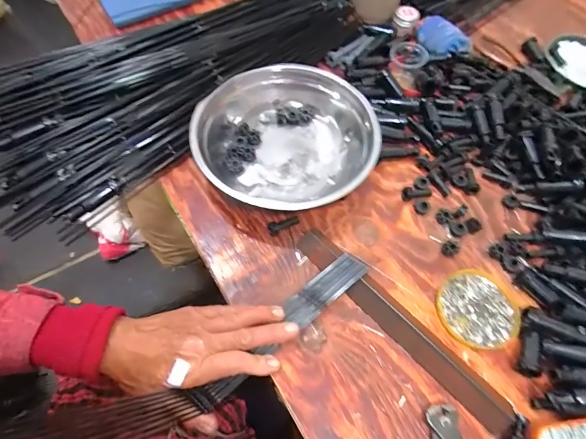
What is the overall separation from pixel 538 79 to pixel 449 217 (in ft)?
1.021

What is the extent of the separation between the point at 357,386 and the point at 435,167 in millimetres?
296

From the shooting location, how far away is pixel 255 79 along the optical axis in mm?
480

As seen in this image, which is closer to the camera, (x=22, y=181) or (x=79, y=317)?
(x=79, y=317)

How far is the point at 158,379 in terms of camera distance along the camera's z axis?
326 mm

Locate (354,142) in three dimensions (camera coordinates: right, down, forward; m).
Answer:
(0.081, -0.100, 0.462)

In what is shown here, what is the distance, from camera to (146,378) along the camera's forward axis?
327 millimetres

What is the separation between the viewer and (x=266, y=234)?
43.0cm

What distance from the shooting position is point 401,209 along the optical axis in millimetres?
453

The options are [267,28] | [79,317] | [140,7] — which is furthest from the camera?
[140,7]

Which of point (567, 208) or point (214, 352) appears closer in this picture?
point (214, 352)

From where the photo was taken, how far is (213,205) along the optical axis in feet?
1.451

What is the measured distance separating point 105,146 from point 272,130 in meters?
0.215

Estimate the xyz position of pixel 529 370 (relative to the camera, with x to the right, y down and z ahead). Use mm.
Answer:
(232, 148, 348)

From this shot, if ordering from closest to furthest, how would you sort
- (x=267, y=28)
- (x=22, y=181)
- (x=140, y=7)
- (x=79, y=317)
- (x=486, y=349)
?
(x=79, y=317) → (x=486, y=349) → (x=22, y=181) → (x=267, y=28) → (x=140, y=7)

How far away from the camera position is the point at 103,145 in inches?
17.01

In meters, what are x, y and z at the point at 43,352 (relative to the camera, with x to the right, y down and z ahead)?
(-0.218, 0.117, 0.311)

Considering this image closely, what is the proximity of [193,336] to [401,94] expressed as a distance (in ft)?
1.437

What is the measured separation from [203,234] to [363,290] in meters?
0.198

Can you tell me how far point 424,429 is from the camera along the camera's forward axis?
33.8cm

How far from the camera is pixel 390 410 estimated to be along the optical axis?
34.5 centimetres

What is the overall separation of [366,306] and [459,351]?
10.3cm

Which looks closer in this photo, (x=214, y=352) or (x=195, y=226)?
(x=214, y=352)
